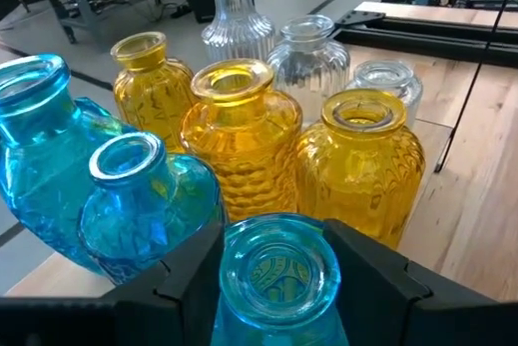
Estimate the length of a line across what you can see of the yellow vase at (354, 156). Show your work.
Real span ≈ 5.9 cm
Edge pixels: (302, 136), (419, 182)
Span in the image = √((419 - 302)² + (182 - 136)²) = 126 px
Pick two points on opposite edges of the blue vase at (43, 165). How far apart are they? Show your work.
Real span ≈ 6.4 cm
Edge pixels: (6, 203), (100, 108)
Span in the image = √((100 - 6)² + (203 - 108)²) = 134 px
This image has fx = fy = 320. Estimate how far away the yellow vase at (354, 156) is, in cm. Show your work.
Depth = focal length · real span / span in the image = 320 · 5.9 / 126 = 15.0 cm
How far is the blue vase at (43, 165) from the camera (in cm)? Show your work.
Depth = focal length · real span / span in the image = 320 · 6.4 / 134 = 15.3 cm
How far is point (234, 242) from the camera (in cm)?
9.7
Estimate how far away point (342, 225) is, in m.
0.100
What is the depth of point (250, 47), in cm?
24.0
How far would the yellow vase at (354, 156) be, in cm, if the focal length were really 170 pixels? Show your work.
Depth = focal length · real span / span in the image = 170 · 5.9 / 126 = 8.0 cm
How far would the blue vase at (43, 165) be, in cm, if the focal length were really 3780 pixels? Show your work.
Depth = focal length · real span / span in the image = 3780 · 6.4 / 134 = 180.5 cm
